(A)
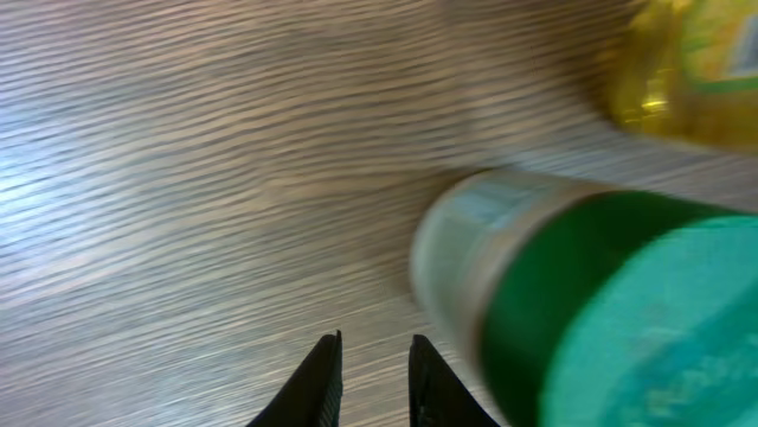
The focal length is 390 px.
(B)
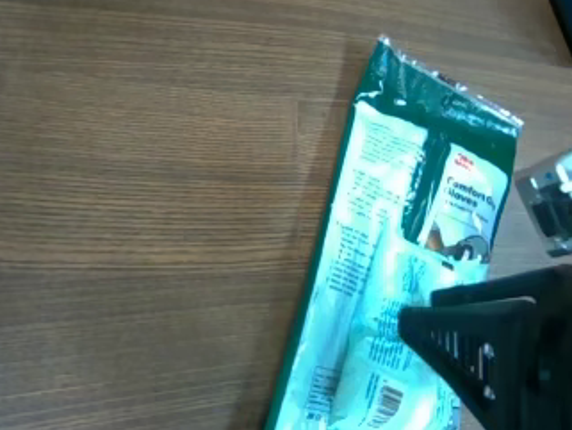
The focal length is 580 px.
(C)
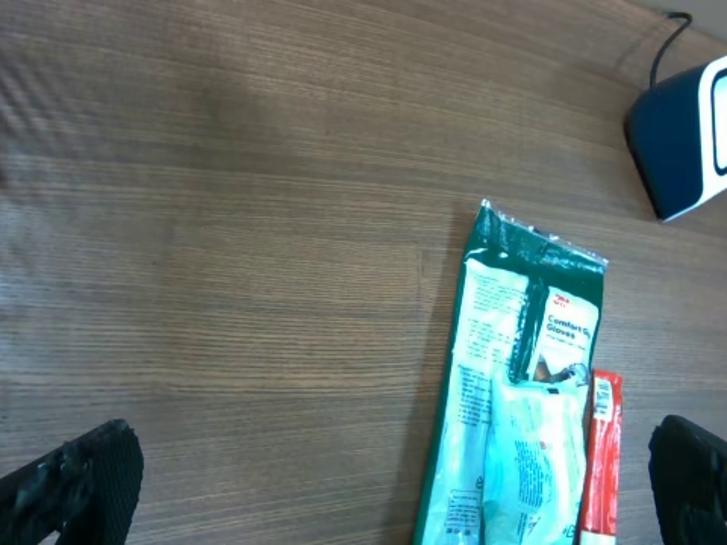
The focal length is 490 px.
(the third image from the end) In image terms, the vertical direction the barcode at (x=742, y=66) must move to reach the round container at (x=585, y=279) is down.
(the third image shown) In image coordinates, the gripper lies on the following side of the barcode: left.
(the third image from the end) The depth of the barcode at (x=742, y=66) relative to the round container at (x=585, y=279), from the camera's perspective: farther.
